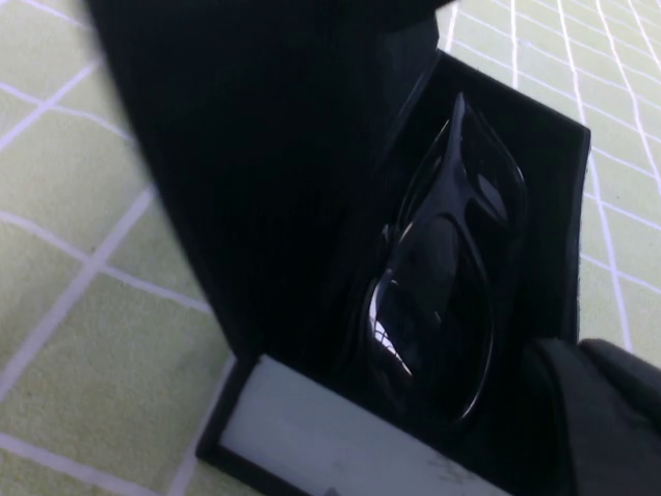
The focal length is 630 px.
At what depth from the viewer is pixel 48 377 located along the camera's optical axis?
0.430 feet

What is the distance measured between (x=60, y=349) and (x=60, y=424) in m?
0.018

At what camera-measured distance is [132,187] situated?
0.583 feet

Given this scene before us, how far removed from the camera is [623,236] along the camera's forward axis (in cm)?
25.1

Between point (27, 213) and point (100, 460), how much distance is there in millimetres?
67

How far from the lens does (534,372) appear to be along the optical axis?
0.333 ft

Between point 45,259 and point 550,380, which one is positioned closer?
point 550,380

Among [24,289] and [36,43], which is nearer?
[24,289]

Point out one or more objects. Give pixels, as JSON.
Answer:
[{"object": "glasses", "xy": [441, 269]}]

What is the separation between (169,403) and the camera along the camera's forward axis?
137 millimetres

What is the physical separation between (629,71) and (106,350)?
14.50 inches

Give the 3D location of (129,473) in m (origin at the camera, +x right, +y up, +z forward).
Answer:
(-0.040, -0.044, 0.124)

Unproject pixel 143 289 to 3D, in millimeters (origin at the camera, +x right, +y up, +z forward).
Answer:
(-46, -10, 156)

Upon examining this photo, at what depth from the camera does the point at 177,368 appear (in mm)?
144

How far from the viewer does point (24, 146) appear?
6.80 inches

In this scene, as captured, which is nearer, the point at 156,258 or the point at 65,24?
the point at 156,258

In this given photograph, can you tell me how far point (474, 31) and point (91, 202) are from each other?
25.3 centimetres

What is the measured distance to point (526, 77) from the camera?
12.91 inches
